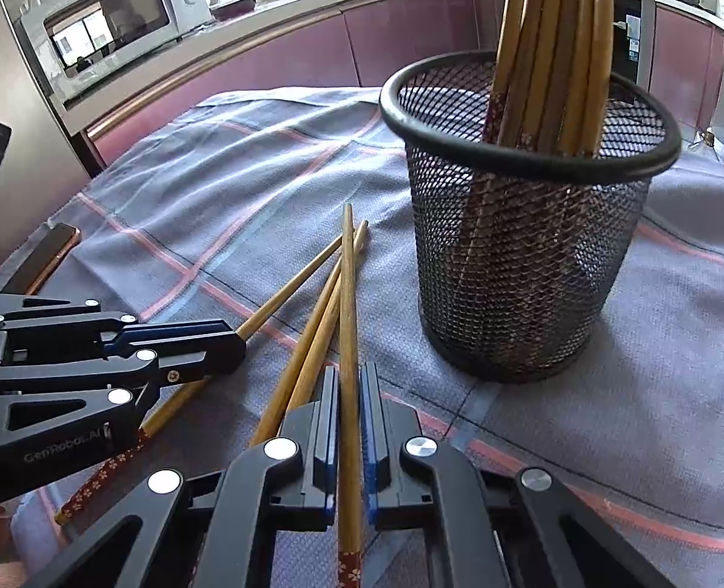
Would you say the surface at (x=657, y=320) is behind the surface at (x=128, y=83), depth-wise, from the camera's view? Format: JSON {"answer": false}
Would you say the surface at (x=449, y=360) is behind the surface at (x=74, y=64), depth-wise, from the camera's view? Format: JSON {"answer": false}
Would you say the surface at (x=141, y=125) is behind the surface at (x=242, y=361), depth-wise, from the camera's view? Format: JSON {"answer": true}
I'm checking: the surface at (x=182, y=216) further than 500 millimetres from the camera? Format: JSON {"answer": false}
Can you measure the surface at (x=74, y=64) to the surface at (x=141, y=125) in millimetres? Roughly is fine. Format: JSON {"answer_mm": 283}
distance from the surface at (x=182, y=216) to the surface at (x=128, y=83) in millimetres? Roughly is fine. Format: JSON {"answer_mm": 467}
